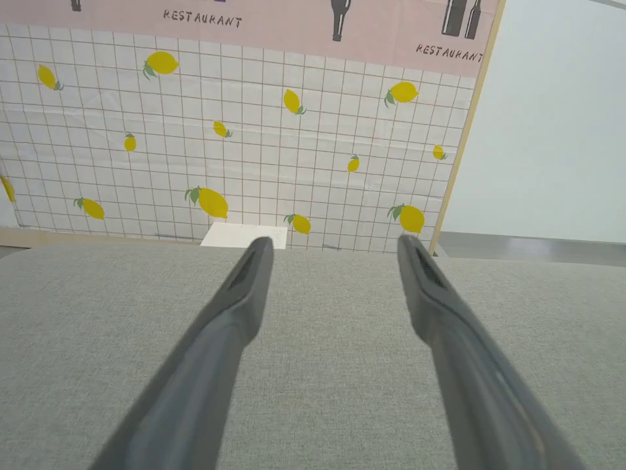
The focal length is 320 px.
[request] What's the distance from my viewpoint to the surface at (610,17)? [m] Format: JSON
[reply] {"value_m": 0.829}
[request] What's the distance from my viewpoint to the surface at (384,429)? [m] Format: JSON
[reply] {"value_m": 0.226}
[request] What's the distance from my viewpoint to the surface at (235,21)? [m] Format: JSON
[reply] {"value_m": 0.689}
[request] What's the distance from my viewpoint to the surface at (430,211)? [m] Format: JSON
[reply] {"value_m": 0.937}
[request] What's the distance from my viewpoint to the surface at (539,138)? [m] Format: JSON
[reply] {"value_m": 0.993}
[request] What's the distance from my viewpoint to the surface at (505,142)? [m] Format: JSON
[reply] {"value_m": 0.996}
